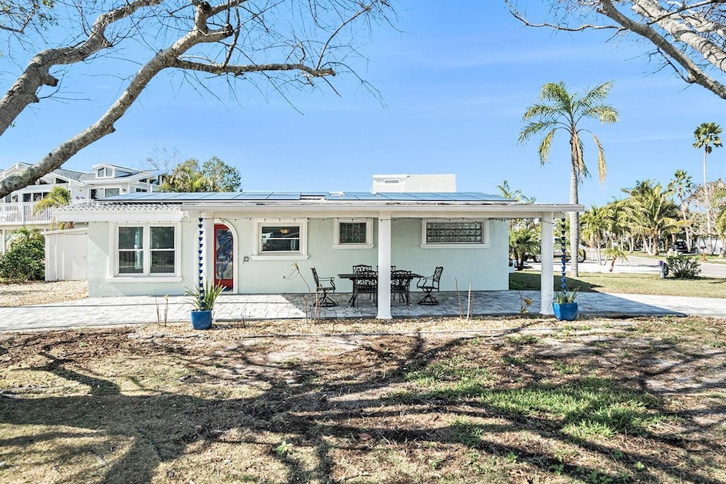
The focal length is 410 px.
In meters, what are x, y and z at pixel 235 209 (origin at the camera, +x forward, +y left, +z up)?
(9.29, 2.92, 0.73)

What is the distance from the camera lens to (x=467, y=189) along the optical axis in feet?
64.1

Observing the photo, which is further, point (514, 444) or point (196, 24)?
point (196, 24)

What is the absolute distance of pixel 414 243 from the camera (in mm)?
14356

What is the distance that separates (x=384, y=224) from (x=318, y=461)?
21.8ft

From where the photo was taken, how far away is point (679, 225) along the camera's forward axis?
38.4 meters

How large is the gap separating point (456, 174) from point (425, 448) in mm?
18727

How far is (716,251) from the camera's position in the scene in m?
58.5

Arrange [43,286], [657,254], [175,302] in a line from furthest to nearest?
[657,254], [43,286], [175,302]

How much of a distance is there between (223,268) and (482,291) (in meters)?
9.18

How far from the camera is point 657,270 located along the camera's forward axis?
1018 inches

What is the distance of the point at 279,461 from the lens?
3.59 m

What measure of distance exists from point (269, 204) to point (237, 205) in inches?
28.3

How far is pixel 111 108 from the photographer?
4781 millimetres

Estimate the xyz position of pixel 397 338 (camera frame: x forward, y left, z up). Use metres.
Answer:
(8.24, -0.68, -1.95)

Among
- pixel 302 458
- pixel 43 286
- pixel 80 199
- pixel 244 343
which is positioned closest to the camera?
pixel 302 458

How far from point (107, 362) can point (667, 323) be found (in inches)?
460

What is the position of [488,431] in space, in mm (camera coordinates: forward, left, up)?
(4166, -1279, -1932)

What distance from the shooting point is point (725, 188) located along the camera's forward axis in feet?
143

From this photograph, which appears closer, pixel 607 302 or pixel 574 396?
pixel 574 396

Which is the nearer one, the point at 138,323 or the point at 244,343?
the point at 244,343

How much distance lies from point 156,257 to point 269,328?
263 inches

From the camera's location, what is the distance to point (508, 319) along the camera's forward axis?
32.5ft
